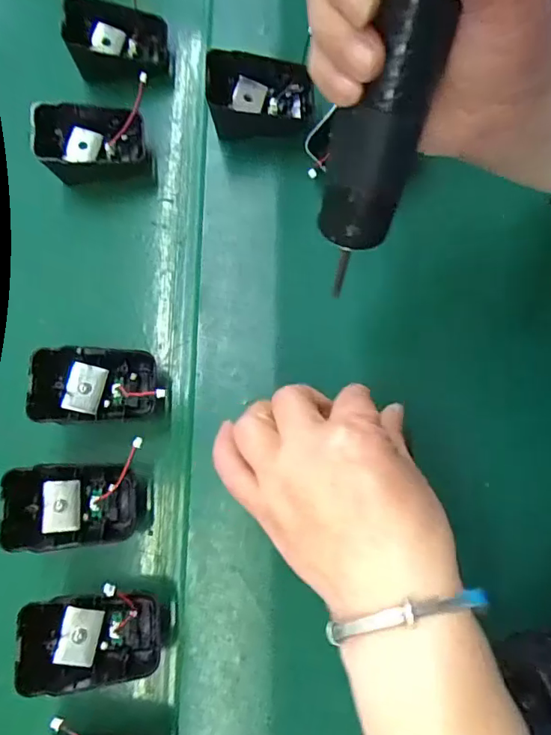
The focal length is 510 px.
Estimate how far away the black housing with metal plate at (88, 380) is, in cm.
29.7
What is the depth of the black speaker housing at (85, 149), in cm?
33.8
